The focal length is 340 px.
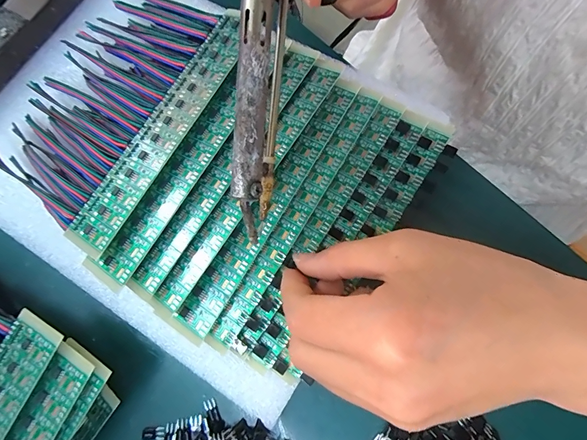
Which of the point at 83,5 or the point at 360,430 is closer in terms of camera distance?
the point at 360,430

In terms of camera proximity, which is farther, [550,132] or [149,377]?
[550,132]

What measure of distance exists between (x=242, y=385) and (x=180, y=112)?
153mm

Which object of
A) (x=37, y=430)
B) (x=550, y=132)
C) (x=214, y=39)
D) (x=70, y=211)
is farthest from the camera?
(x=550, y=132)

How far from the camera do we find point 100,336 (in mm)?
204

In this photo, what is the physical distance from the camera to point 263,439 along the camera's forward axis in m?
0.177

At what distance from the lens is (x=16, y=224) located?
0.214 m

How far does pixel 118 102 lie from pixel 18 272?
4.99 inches

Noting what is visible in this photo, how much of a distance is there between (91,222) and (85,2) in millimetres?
188

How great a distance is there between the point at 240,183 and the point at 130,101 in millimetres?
112

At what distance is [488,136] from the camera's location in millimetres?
284

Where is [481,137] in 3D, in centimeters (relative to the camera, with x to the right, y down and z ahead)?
(16.1, -7.0, 28.9)

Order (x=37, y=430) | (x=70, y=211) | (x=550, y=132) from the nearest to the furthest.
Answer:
(x=37, y=430)
(x=70, y=211)
(x=550, y=132)

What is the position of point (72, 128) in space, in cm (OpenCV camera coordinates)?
(-13.8, -5.7, 21.3)

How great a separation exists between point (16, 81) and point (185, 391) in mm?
244

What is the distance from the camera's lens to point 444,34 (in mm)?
274

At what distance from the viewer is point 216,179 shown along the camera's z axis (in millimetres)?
184

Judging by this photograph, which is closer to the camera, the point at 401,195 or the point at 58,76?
the point at 401,195

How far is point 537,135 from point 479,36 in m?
0.083

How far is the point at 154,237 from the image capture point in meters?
0.174

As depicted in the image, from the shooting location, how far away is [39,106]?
8.98 inches

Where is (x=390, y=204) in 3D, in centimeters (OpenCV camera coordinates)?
(5.5, -0.9, 19.2)

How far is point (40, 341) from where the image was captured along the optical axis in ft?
0.549
